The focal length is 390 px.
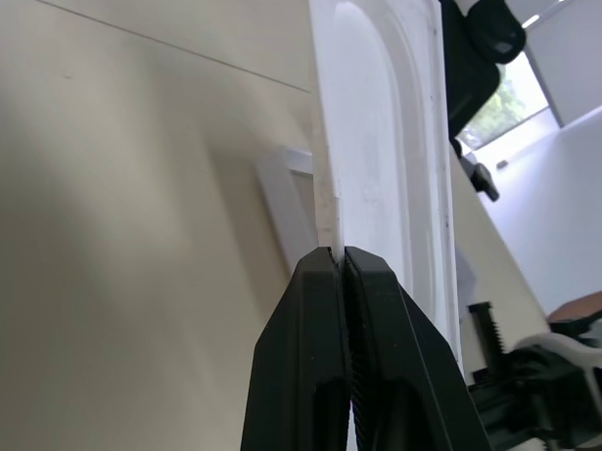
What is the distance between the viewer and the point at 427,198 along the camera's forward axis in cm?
16.2

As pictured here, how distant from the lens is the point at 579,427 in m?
0.191

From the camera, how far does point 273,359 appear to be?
6.3 cm

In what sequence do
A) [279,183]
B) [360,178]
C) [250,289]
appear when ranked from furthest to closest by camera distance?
[279,183] > [250,289] > [360,178]

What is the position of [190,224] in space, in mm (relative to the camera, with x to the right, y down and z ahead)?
(-52, 0, 180)

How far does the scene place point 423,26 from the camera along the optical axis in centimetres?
16.1

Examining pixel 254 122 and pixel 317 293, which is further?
pixel 254 122

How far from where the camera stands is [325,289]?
2.87 inches

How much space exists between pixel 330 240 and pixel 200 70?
19.5 cm

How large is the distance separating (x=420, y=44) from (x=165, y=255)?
13.9cm

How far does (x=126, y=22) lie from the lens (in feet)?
0.702

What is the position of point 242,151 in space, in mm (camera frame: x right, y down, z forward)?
(-35, -45, 232)

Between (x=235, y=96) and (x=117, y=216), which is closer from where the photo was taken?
(x=117, y=216)

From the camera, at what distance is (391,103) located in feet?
0.515

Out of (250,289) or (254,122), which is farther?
(254,122)

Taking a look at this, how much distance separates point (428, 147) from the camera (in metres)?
0.166

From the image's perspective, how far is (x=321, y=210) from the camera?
95 mm

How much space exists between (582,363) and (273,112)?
0.796 feet

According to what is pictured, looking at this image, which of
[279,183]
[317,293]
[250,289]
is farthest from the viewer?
[279,183]

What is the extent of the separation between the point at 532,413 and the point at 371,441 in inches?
7.64

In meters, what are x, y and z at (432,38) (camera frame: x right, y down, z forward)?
(0.058, -0.082, 0.167)

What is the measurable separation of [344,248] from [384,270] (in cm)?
1.5

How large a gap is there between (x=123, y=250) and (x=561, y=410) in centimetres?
22.5
